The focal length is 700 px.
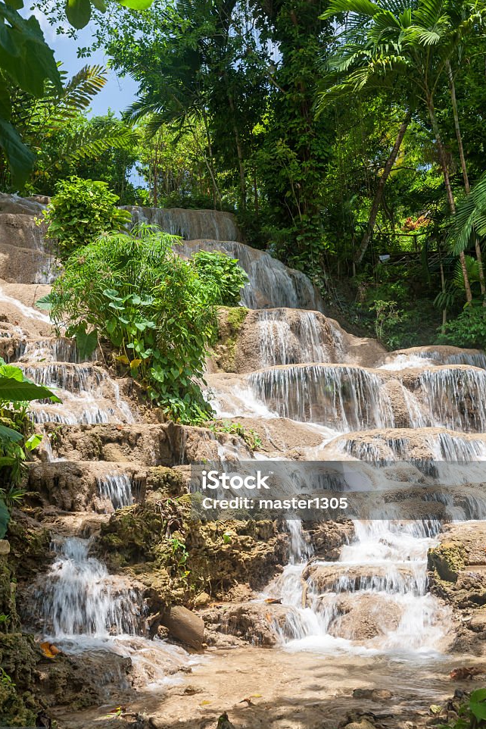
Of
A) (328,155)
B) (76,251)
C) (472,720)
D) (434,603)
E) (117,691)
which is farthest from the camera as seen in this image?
(328,155)

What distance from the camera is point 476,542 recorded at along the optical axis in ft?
18.3

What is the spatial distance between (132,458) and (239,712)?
3.11 metres

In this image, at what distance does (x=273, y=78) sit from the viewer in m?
17.8

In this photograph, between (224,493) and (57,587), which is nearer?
(57,587)

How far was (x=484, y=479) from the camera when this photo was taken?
7.80 m

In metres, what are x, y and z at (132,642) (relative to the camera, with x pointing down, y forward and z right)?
(1.81, 4.54, -0.72)

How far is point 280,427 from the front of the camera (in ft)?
28.1

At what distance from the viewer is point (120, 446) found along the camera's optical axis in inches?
248

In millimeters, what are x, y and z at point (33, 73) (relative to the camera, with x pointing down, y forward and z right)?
(-520, 1242, -374)

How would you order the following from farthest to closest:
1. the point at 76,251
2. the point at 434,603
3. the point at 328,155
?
1. the point at 328,155
2. the point at 76,251
3. the point at 434,603

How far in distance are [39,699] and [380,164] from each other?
17.1 meters

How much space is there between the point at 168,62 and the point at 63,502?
50.7ft

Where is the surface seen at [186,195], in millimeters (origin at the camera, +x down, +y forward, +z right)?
(-5822, 23925, -1941)

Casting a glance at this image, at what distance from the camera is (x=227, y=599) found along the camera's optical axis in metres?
5.49

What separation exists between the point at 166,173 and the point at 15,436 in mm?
24065

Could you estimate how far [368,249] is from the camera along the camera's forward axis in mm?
18353

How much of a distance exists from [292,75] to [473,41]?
451 cm

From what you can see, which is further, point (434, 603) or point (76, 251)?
point (76, 251)

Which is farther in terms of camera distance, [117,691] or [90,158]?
[90,158]

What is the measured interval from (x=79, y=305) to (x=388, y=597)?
4942 mm

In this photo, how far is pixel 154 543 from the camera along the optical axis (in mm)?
5227

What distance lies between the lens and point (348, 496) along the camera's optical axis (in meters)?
6.85
